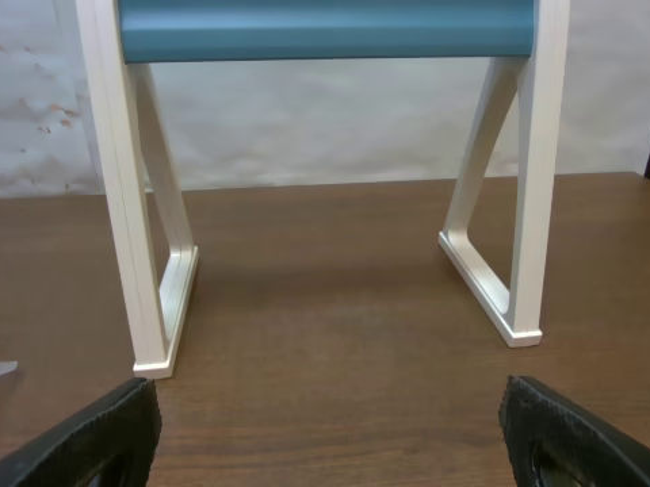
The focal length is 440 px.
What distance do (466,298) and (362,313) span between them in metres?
0.10

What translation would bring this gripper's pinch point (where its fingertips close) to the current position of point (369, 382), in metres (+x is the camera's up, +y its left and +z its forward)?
(-0.071, -0.031, 0.225)

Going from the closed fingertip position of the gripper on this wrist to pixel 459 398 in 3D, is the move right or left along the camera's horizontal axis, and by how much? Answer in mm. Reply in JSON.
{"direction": "right", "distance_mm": 94}

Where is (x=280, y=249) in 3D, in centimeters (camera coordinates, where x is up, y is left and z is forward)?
(-0.7, 4.8, 48.5)

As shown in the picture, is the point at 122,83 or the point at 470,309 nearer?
the point at 122,83

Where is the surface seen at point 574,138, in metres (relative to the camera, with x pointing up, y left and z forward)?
(0.156, -0.372, 0.652)

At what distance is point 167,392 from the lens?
0.32 m

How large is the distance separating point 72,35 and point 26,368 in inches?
15.42

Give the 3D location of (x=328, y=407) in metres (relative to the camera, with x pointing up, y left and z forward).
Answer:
(-0.114, -0.003, 0.306)

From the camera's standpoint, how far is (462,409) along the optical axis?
0.994 feet

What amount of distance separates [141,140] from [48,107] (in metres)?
0.30

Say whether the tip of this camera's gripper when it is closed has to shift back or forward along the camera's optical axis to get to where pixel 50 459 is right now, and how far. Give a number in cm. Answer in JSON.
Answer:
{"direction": "back", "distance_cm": 3.5}

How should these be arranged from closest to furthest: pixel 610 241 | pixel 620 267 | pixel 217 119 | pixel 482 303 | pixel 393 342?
pixel 393 342, pixel 482 303, pixel 620 267, pixel 610 241, pixel 217 119

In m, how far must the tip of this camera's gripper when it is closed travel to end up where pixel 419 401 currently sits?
0.23

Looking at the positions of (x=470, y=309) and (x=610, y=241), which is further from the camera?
(x=610, y=241)

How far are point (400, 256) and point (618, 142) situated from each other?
44.3 centimetres

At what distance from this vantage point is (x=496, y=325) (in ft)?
1.21

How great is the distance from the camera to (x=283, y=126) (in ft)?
1.96

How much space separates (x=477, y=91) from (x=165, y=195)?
1.441 ft

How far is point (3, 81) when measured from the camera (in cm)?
53.4

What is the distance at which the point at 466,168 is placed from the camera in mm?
414

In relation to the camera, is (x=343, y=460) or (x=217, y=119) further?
(x=217, y=119)

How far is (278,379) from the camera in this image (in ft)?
1.07

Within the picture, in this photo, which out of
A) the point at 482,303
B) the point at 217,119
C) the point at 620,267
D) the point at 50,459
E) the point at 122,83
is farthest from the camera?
the point at 217,119

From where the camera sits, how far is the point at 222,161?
0.61 m

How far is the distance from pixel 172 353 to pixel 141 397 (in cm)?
26.7

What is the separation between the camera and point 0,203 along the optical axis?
0.58 m
